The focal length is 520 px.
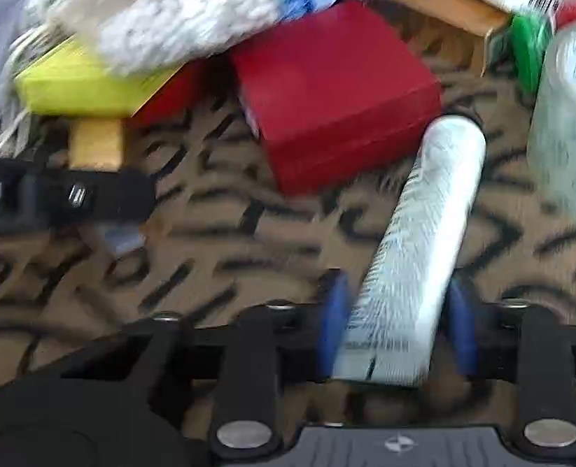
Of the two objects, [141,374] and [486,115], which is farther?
[486,115]

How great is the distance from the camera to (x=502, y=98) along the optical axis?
0.714ft

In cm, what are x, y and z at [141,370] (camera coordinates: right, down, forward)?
(-2.3, 2.1, 7.8)

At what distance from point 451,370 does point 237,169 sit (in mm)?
123

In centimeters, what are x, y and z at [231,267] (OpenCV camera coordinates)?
(-2.0, 1.2, 18.8)

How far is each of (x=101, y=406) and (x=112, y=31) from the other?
0.162 meters

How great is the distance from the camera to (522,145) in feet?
0.651

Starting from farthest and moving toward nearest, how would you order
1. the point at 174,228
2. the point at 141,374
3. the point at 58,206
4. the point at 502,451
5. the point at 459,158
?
the point at 174,228, the point at 459,158, the point at 58,206, the point at 141,374, the point at 502,451

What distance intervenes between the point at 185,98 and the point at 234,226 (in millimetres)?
86

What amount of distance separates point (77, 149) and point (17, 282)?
62 millimetres

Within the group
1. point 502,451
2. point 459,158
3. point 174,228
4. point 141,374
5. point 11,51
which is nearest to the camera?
point 502,451

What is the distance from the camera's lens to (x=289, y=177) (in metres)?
0.197

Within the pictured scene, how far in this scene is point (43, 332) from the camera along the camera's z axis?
0.591ft

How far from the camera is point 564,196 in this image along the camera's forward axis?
17.2 centimetres

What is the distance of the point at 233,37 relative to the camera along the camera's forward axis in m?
0.205

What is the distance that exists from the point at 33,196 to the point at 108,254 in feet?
0.268

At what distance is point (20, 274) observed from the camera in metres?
0.201

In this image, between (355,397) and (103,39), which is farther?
(103,39)

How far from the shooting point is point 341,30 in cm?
21.9

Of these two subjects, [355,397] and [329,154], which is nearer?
[355,397]

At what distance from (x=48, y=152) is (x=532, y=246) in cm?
23.3

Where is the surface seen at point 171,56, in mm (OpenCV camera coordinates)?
(-48, -67, 194)

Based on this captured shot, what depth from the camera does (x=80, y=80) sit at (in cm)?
20.7
